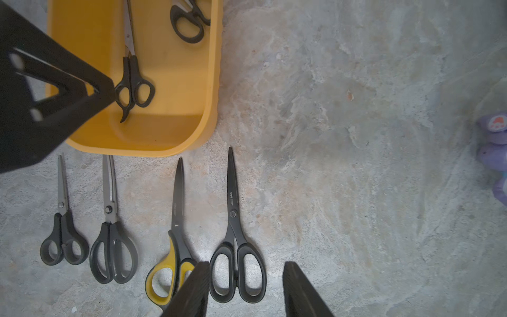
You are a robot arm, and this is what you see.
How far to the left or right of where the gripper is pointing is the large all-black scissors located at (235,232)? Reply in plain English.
Measured left/right from the fingertips, the large all-black scissors located at (235,232) sits 14 mm left.

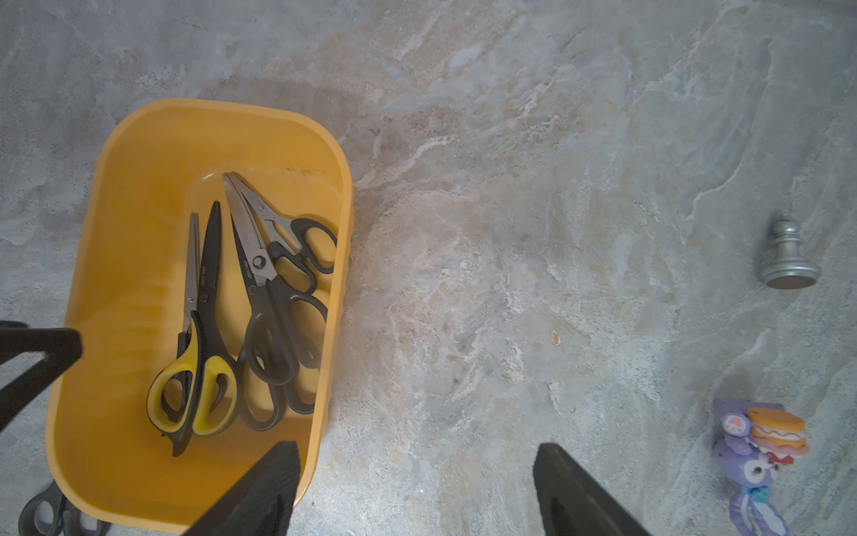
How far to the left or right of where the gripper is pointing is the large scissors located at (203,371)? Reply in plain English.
Measured left/right from the fingertips, the large scissors located at (203,371) sits 169 mm left.

